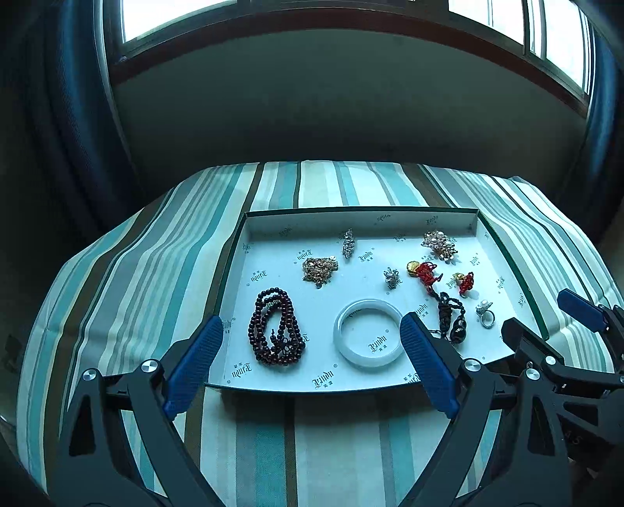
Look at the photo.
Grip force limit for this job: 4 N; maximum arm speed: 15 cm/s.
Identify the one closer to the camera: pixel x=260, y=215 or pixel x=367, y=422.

pixel x=367, y=422

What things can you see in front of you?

A shallow white tray, a dark beaded string, a white bangle, small sparkly ornaments, red and black trinkets, a ring, a striped cloth, curtains and a window

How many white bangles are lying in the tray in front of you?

One white bangle

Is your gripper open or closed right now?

Your gripper is open, with its blue-padded fingers spread apart.

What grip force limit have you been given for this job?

Your grip force limit is 4 N.

